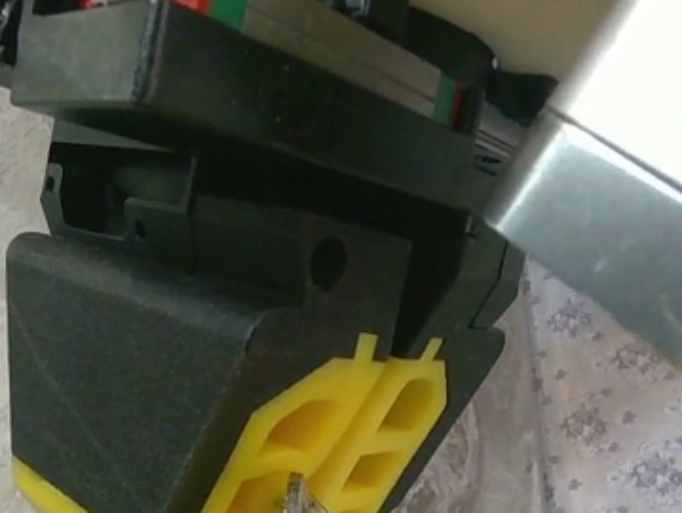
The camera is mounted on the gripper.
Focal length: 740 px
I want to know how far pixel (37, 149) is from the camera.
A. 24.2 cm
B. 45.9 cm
B.

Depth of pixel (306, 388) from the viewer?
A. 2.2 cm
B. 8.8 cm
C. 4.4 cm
B.

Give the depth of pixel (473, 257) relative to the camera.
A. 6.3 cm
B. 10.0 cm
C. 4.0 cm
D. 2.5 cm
B.

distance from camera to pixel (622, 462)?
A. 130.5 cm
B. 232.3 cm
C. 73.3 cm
C.

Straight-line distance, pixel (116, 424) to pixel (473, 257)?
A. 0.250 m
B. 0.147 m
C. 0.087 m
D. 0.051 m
D.

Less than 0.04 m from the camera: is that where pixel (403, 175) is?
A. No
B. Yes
A.

